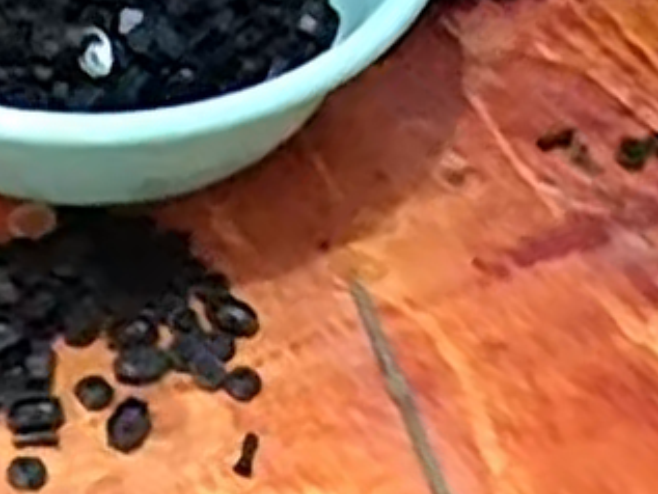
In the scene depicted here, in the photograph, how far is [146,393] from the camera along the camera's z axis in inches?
21.48

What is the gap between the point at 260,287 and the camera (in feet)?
1.933

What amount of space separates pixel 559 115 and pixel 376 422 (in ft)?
0.659

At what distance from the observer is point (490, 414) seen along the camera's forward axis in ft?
1.843

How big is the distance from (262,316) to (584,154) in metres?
0.181

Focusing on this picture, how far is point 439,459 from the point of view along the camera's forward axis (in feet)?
1.788

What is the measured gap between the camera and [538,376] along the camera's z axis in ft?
1.900

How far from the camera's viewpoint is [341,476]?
53.5cm

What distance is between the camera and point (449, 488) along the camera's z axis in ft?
1.763

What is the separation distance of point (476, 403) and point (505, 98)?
0.586ft

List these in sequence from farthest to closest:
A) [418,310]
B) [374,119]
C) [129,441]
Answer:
[374,119], [418,310], [129,441]

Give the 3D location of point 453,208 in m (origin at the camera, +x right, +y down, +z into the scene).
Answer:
(0.054, -0.017, 0.629)

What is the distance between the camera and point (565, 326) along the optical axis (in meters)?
0.596

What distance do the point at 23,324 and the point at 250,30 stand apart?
18.7cm

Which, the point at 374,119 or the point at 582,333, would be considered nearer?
the point at 582,333

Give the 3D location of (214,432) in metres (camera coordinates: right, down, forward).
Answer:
(-0.044, 0.072, 0.539)

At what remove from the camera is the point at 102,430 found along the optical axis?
530mm

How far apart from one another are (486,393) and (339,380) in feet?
0.191

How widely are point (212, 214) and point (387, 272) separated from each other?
80 mm

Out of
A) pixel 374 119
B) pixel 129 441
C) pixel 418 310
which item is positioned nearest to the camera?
pixel 129 441

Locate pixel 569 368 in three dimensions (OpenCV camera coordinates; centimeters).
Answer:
(9.7, 4.9, 58.3)

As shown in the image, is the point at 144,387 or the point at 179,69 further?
the point at 179,69
